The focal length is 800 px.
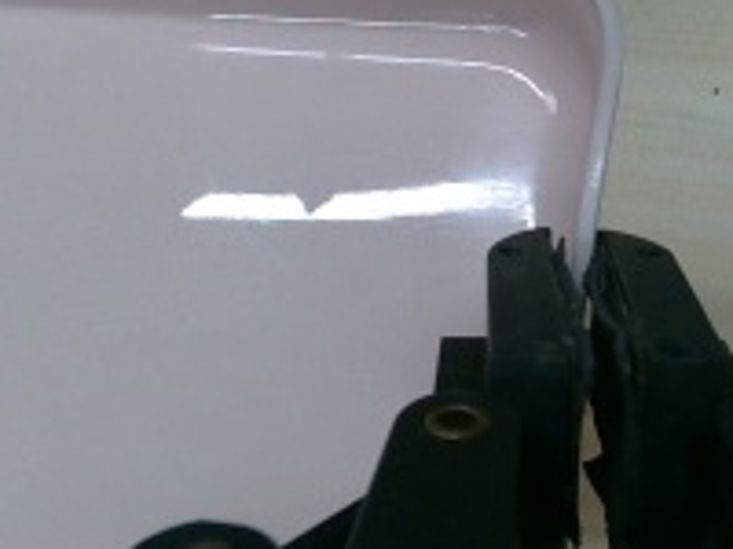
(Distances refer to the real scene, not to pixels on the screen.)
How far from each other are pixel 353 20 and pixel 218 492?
0.111m

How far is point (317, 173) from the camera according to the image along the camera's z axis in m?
0.186

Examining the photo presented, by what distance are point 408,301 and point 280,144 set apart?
0.158 ft

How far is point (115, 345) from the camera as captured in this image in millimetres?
199

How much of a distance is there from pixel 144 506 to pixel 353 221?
0.081 meters

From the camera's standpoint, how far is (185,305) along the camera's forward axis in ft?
0.637

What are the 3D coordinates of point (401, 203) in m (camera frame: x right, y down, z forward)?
(0.008, -0.016, 0.178)

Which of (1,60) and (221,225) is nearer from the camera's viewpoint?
(221,225)

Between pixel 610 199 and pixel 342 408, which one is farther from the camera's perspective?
pixel 610 199

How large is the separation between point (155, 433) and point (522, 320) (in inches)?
5.15

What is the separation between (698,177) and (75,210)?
6.23 inches

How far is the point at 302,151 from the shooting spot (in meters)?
0.187

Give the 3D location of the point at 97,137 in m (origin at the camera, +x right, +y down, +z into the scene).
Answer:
(-0.064, -0.034, 0.206)

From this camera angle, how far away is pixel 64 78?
0.210 metres

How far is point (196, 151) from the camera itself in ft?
0.645

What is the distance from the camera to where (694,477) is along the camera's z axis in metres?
0.074

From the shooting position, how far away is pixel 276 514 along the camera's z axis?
18.3 centimetres

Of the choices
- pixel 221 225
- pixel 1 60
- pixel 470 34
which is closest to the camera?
pixel 470 34

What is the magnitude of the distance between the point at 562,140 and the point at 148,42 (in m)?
0.105

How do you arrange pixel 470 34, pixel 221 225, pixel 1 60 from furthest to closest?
pixel 1 60
pixel 221 225
pixel 470 34

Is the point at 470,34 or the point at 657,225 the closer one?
the point at 470,34

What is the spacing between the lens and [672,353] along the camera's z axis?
7.4 centimetres

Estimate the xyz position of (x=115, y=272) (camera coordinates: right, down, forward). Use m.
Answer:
(-0.058, -0.001, 0.201)
